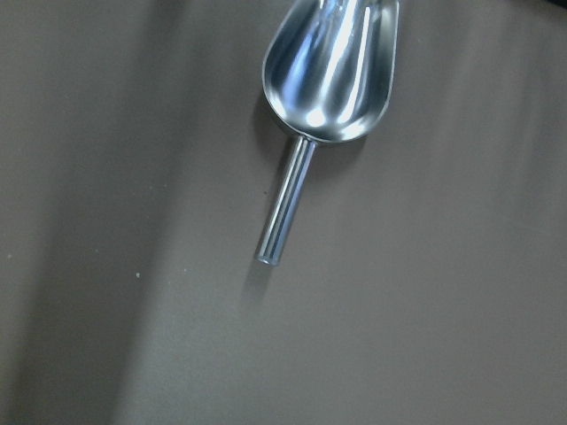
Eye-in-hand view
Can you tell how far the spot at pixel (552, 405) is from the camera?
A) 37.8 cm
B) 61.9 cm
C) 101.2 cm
A
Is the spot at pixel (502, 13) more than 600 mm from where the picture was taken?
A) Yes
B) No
B
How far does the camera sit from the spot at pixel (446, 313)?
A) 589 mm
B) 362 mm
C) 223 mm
B
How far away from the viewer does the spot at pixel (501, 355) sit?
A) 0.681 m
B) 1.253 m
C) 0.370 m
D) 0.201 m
C
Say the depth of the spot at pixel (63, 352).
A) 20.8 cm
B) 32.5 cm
B
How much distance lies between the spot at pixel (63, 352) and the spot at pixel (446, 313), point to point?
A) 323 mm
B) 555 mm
A
